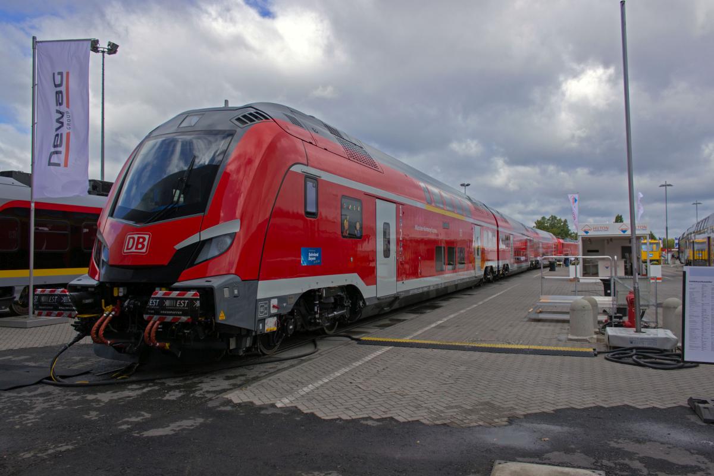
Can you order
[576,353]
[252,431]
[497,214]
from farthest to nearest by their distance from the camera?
[497,214] > [576,353] > [252,431]

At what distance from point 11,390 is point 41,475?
284cm

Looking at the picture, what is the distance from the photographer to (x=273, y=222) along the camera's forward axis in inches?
261

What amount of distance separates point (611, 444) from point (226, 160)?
5.20 metres

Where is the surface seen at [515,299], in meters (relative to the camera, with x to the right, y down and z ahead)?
(5.27, 2.05, 16.17)

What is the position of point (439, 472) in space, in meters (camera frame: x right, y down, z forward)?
(0.62, 1.76, 3.65)

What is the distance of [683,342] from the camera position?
5172mm

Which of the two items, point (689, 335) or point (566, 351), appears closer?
point (689, 335)

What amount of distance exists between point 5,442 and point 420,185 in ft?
34.8

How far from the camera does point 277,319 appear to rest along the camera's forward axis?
22.7 feet

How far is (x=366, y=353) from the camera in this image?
7.78 metres

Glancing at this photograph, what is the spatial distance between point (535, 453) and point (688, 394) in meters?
2.83

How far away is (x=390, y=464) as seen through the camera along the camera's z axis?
379 centimetres

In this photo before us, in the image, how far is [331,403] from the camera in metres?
5.32

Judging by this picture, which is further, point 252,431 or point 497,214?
point 497,214

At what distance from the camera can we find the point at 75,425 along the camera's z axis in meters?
4.69

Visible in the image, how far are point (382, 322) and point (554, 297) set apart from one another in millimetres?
4266

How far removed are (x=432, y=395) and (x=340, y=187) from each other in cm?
414

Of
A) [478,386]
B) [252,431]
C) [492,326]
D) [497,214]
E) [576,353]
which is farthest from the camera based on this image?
[497,214]

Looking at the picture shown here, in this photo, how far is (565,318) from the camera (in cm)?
1127

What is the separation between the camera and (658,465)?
372 cm

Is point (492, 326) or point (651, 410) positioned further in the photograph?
point (492, 326)

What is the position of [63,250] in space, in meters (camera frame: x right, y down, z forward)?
(-8.05, 0.34, 13.36)
